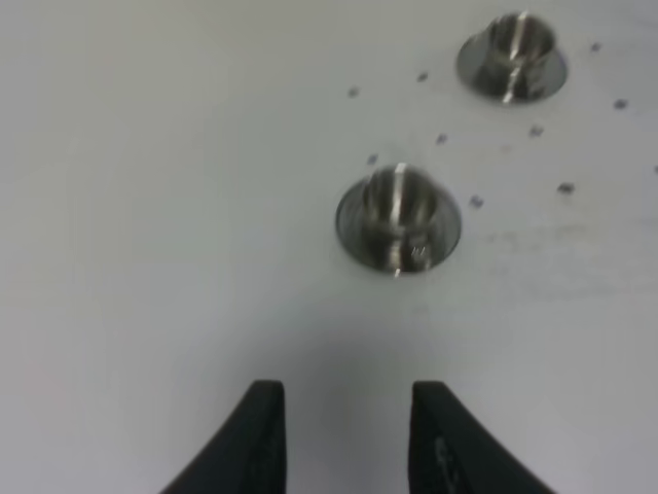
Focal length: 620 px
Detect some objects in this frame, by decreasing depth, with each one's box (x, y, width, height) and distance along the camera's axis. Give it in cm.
shiny metal cup: [458, 12, 108, 92]; 55.8 cm
shiny metal cup: [336, 164, 125, 111]; 47.7 cm

